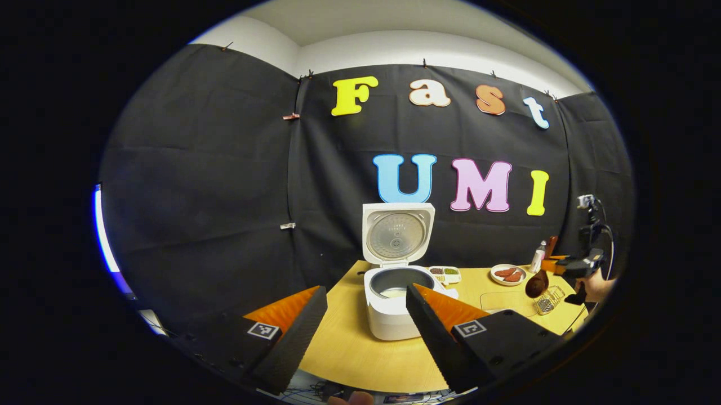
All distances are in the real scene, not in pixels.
Input: Length of the straight line joining the spot at (463, 198) and the spot at (262, 275)?
Output: About 115 centimetres.
Input: Would you say the spot at (262, 275) or the spot at (212, 196) is farther from the camera?
Output: The spot at (262, 275).
Input: Please report the distance between the lens and the spot at (254, 116).
Output: About 69 centimetres.
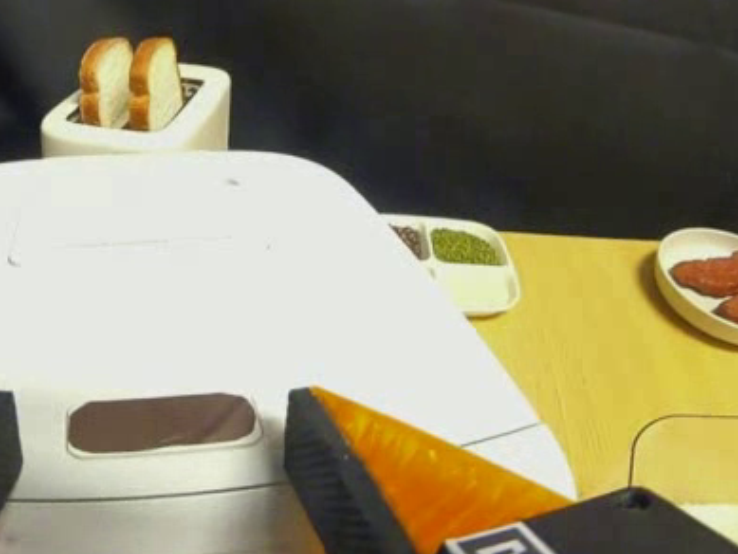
Input: Length of the straight line joining the spot at (160, 114) and the spot at (522, 319)?
Output: About 37 centimetres.
Input: Would you say the spot at (334, 543) or the spot at (577, 422) is farther from the camera?
Output: The spot at (577, 422).
Input: Please report the distance between the lens and the spot at (581, 310).
Output: About 56 centimetres.
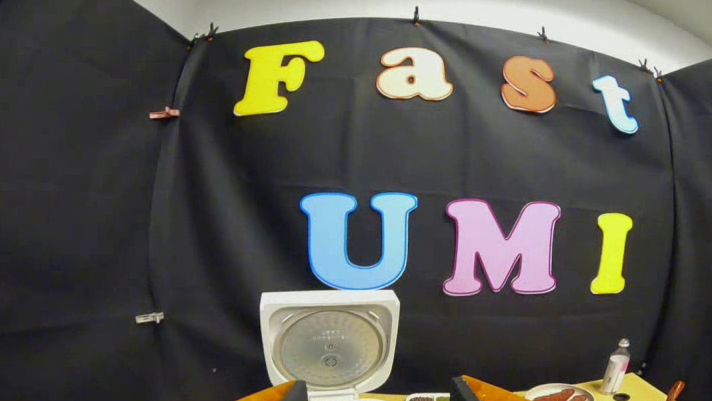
Input: Length of the straight line joining the spot at (143, 388) and the spot at (561, 277)?
Output: About 136 centimetres.
Input: Would you say the spot at (296, 72) or the spot at (543, 293) is farther from the camera?
Output: The spot at (296, 72).
Input: Please report the distance between the lens and the spot at (479, 197).
Output: About 86 centimetres.
